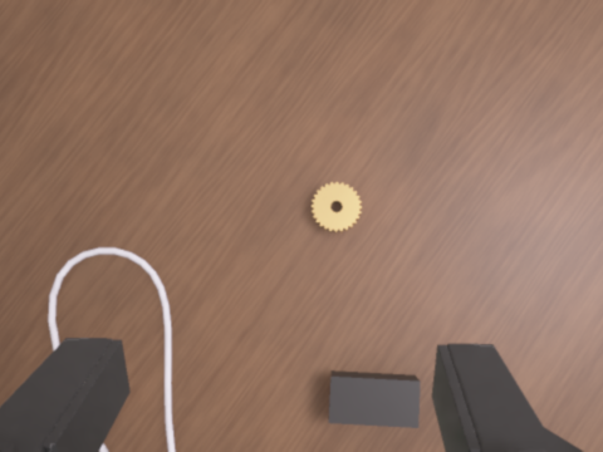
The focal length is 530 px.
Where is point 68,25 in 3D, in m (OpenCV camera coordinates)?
(-0.164, -0.141, 0.384)

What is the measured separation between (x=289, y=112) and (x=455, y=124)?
115mm

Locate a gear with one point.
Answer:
(332,197)

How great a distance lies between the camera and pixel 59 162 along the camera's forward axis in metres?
0.375

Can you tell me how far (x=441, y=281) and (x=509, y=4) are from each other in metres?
0.203

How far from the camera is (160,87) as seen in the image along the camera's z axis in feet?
1.234

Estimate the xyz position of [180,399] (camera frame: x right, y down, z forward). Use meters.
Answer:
(-0.079, 0.115, 0.355)

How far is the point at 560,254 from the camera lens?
34.8 centimetres

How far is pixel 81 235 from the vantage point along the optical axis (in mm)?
369

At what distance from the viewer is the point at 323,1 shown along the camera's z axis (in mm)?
375

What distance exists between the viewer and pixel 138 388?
1.171 feet

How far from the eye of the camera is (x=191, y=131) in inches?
14.64

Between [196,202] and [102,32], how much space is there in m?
0.140

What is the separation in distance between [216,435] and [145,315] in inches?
3.61

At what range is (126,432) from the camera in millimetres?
355

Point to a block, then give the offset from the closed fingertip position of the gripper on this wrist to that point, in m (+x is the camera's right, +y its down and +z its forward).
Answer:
[374,399], offset (0.050, 0.078, 0.216)
